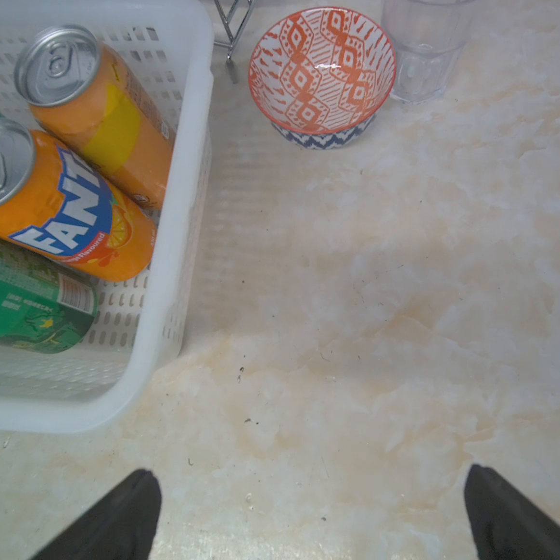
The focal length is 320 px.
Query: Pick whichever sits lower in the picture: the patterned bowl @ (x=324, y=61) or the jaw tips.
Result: The jaw tips
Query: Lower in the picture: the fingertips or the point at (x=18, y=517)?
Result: The point at (x=18, y=517)
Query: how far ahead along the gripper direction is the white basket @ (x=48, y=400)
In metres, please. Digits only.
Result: 0.06
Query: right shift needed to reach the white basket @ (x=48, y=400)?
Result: Nope
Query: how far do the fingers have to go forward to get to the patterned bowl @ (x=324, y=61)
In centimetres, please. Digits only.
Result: 28
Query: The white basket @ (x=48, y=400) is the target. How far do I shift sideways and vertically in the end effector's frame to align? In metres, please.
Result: 0.13 to the left / 0.03 down
